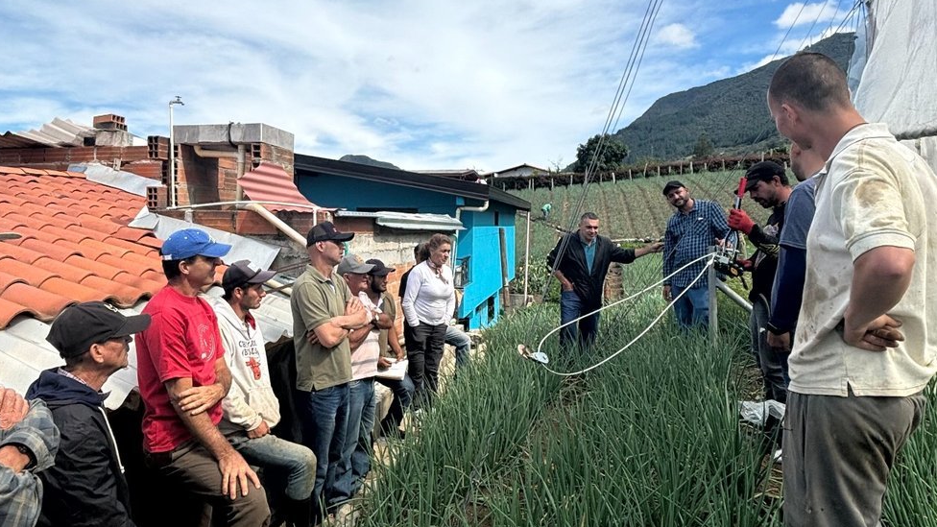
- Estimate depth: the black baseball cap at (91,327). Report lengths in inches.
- That's 84.3 in.
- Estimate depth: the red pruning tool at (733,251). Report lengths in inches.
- That's 193.7 in.
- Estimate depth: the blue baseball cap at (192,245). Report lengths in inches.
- That's 113.4 in.
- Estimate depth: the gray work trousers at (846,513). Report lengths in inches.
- That's 73.6 in.
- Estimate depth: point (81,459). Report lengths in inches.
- That's 79.0 in.
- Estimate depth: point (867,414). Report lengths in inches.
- That's 73.0 in.
